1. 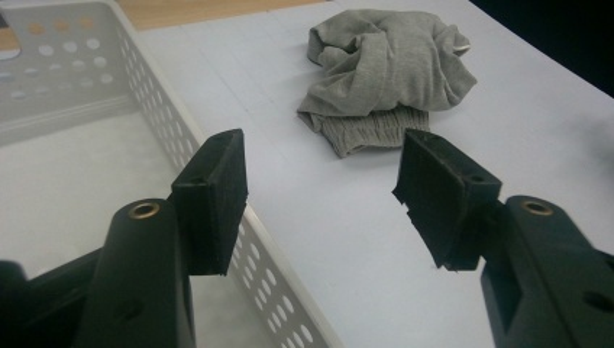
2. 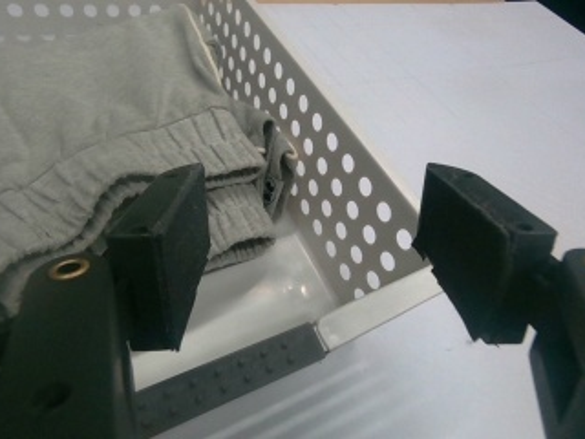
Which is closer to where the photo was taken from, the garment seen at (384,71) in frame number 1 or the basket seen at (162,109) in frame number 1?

basket

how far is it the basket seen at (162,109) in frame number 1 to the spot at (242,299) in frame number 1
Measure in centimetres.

13.4

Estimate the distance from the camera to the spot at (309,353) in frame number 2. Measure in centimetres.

10.9

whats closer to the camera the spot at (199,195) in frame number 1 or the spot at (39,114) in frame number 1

spot at (199,195) in frame number 1

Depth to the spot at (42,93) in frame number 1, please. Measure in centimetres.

23.9

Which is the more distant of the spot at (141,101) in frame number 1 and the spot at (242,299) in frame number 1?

spot at (141,101) in frame number 1

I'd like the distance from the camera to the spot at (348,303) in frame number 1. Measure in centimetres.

21.9

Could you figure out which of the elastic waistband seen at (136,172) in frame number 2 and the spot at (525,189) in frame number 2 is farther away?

spot at (525,189) in frame number 2

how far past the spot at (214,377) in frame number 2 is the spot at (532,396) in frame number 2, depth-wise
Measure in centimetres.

10.8

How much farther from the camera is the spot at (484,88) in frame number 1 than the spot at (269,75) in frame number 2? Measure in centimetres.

19.8

